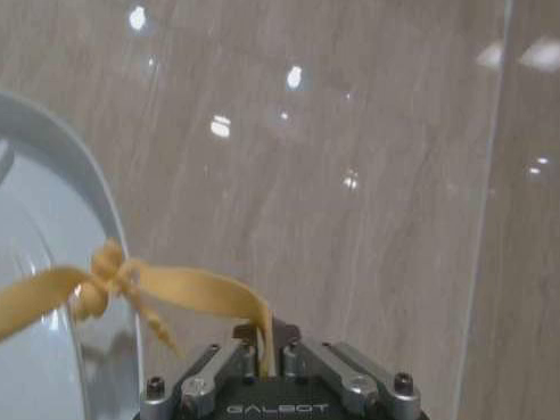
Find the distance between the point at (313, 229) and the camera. Roughly 60 cm from the viewpoint.
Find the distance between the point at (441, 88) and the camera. Roughly 65 cm from the viewpoint.
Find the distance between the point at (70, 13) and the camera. Roughly 61 cm from the viewpoint.
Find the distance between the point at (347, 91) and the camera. Roughly 64 cm from the viewpoint.
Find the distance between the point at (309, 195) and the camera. Roughly 60 cm from the viewpoint.
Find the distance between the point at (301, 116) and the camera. Roughly 62 cm from the viewpoint.
